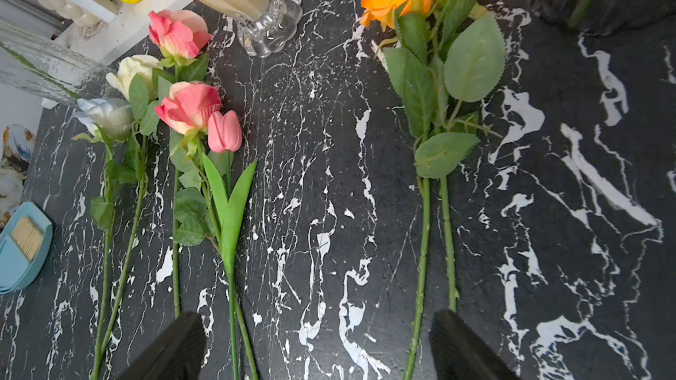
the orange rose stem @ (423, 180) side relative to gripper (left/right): right
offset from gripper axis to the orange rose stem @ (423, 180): right by 84 mm, down by 37 mm
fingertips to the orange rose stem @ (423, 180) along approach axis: 146 mm
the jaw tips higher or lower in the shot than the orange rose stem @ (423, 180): lower
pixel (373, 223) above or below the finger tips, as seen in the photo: above
